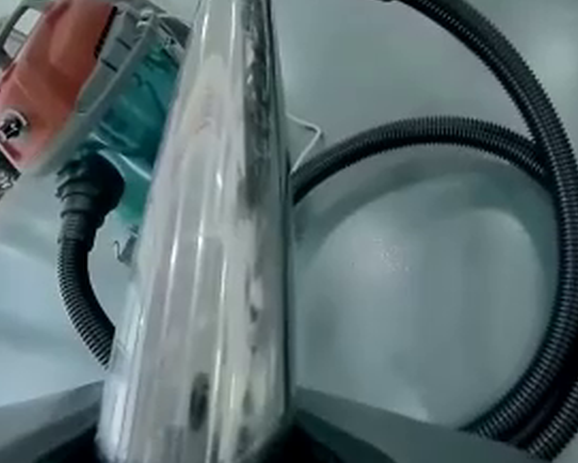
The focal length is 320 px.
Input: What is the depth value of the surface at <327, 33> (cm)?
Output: approx. 70.7 centimeters
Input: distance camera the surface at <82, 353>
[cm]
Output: approx. 65.9 centimeters
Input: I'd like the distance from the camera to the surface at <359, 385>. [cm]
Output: approx. 39.0 centimeters
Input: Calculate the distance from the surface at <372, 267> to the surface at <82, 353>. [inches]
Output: approx. 27.3 inches
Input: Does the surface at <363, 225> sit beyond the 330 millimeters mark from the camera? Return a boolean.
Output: true
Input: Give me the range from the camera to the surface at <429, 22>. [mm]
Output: approx. 573 millimeters
